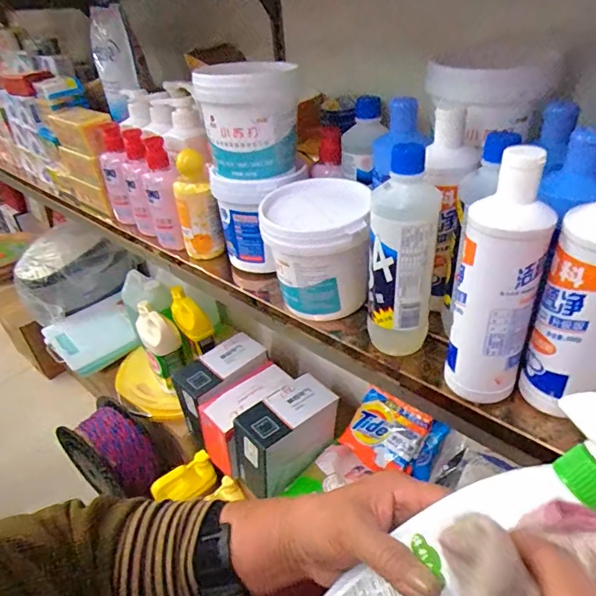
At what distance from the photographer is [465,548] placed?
0.21 meters

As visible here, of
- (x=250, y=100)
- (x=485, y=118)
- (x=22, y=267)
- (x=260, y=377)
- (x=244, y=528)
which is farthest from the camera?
(x=22, y=267)

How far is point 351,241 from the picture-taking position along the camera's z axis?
0.47 metres

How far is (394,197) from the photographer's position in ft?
1.31

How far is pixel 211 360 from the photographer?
1001mm

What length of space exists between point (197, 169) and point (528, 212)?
0.43 meters

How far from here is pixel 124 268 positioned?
1384 millimetres

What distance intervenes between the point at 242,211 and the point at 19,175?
0.83 meters

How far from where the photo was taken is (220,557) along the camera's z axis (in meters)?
0.33

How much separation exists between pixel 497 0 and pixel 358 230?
1.756 ft

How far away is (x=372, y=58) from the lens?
0.77 m

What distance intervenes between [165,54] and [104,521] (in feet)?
2.41

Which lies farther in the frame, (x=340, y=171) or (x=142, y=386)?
(x=142, y=386)

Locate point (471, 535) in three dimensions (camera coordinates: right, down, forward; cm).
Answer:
(7.8, 10.7, 20.9)

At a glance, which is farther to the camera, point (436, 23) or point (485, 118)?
point (436, 23)

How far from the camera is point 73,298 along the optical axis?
1.35 meters

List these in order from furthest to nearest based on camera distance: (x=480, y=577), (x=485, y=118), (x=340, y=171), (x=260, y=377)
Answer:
(x=260, y=377) → (x=340, y=171) → (x=485, y=118) → (x=480, y=577)

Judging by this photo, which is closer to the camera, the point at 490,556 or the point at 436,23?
the point at 490,556

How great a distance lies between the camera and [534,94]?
43.7 cm

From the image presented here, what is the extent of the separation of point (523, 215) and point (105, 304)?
126.9cm

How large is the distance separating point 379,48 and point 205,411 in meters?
0.73

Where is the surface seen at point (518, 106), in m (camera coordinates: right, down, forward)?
(0.210, -0.182, 0.443)

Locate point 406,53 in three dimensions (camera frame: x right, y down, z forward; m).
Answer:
(0.181, -0.407, 0.773)
